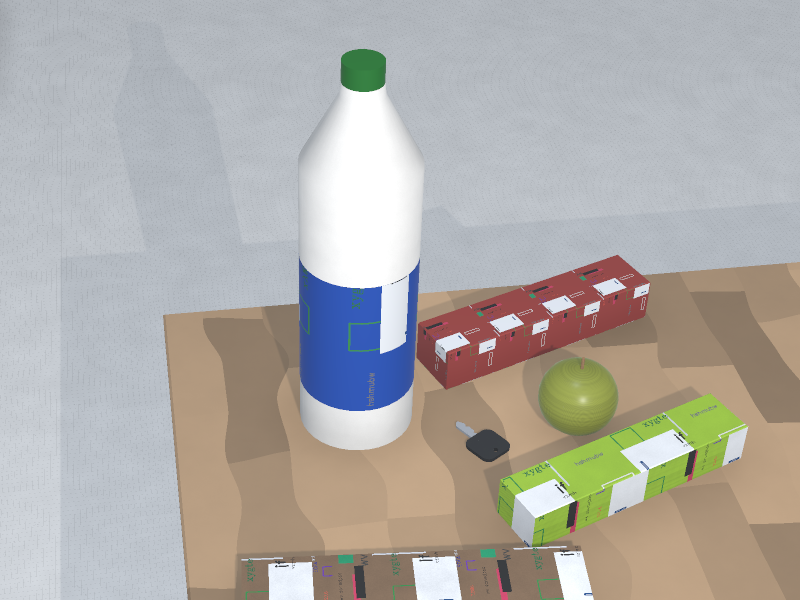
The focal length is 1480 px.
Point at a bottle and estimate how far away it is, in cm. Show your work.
Pixel: (359, 263)
Opposite edges: (299, 249), (419, 249)
Apparent size = 419 - 299 = 120 px
Physical size: about 8.5 cm
Distance = focal length * physical size / apparent size = 1480 * 8.5 / 120 = 104.8 cm
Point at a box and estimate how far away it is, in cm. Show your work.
Pixel: (620, 470)
Opposite edges: (504, 519), (740, 421)
Apparent size = sqrt((740 - 504)^2 + (519 - 421)^2) = 256 px
Physical size: about 20.0 cm
Distance = focal length * physical size / apparent size = 1480 * 20.0 / 256 = 115.6 cm
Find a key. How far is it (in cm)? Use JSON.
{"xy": [484, 443], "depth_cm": 113.9}
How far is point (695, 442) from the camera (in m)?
1.102
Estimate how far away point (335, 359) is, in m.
1.081
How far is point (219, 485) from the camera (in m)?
1.097
